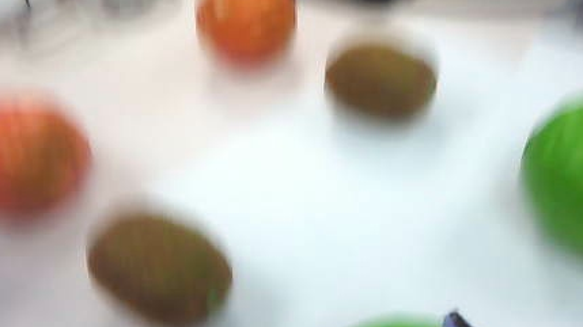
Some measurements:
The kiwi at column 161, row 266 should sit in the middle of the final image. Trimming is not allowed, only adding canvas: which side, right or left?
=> left
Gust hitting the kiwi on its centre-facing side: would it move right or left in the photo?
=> left
